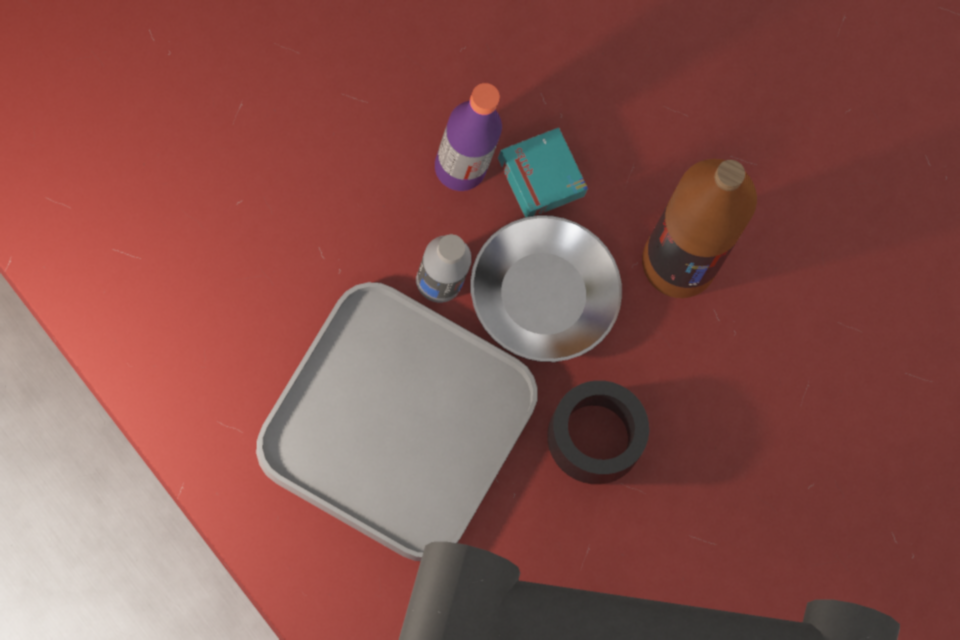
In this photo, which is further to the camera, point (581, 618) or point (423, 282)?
point (423, 282)

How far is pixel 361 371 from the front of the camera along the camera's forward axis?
13.052 ft

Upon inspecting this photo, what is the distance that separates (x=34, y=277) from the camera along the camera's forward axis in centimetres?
396.6

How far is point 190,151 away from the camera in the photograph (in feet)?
13.229

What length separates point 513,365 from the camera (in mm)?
3996

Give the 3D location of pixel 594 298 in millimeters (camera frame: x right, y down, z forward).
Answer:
(131, -25, 4033)

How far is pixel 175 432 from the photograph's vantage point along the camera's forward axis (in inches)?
154.89

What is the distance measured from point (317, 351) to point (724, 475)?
48.2 cm

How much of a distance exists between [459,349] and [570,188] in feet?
0.748

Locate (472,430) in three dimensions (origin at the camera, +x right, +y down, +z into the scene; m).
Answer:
(-0.008, 0.124, 3.974)

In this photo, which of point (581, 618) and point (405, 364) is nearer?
point (581, 618)

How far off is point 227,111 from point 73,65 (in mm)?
184

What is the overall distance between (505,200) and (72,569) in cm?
88.8

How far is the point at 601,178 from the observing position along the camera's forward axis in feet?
13.402

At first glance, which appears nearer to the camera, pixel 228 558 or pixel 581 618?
pixel 581 618

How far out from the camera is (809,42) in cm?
416.7

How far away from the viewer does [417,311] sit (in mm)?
4004
